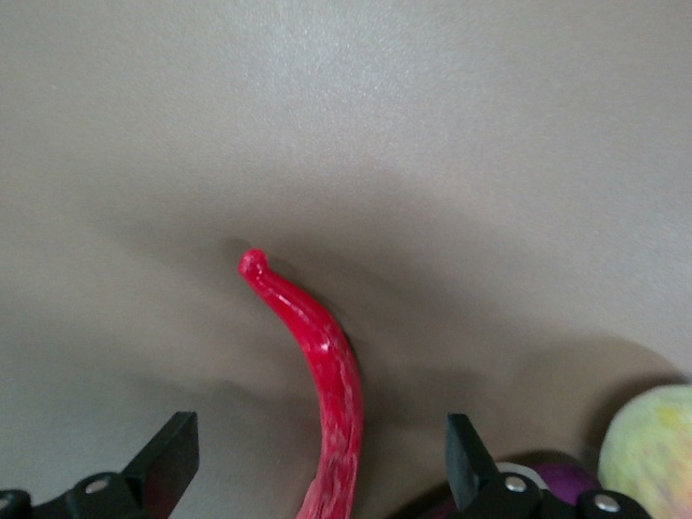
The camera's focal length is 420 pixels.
(1) how far from the chili located at [324, 377] are the gripper tips right now
Give it in cm.
Solution: 1.7
